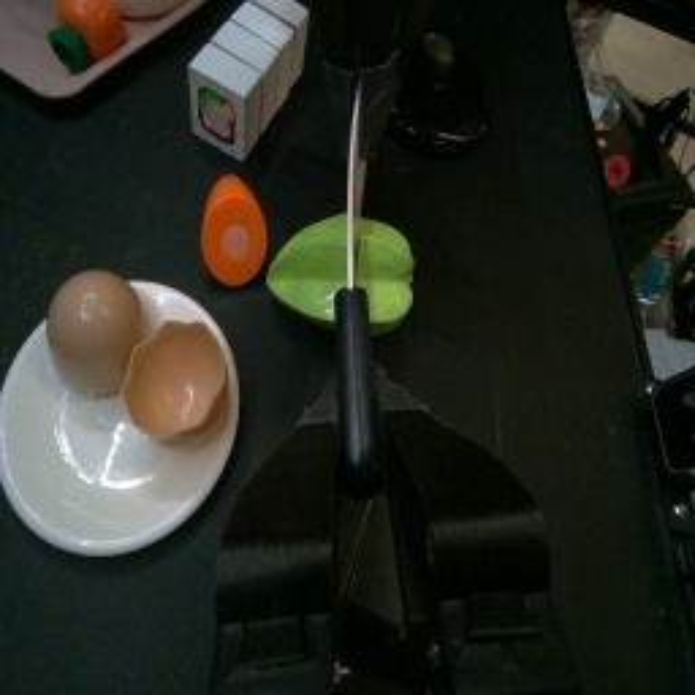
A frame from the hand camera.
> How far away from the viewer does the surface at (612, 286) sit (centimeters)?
33.8 centimeters
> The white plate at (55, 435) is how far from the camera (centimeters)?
19.9 centimeters
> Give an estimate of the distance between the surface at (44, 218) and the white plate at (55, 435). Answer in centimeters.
11.1 centimeters
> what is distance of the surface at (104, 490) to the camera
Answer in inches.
7.7 inches
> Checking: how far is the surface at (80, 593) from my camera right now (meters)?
0.189 meters
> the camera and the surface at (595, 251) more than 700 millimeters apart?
No
